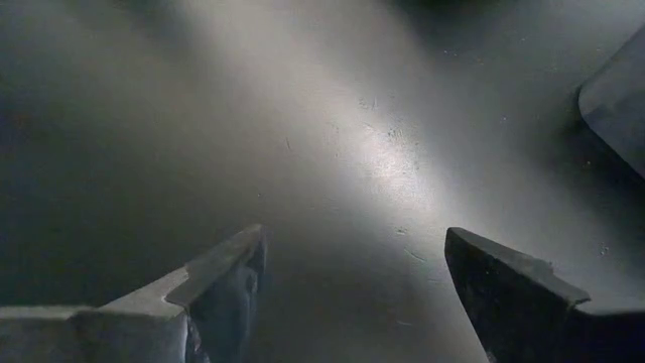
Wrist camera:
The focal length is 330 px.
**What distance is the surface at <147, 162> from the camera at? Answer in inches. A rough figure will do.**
9 in

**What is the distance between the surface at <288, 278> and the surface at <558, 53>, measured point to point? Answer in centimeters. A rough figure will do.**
23 cm

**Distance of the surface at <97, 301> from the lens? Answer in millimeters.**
221 mm

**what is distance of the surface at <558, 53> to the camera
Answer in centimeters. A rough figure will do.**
21 cm

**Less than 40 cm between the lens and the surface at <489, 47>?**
yes

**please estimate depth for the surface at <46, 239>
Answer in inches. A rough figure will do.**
9 in

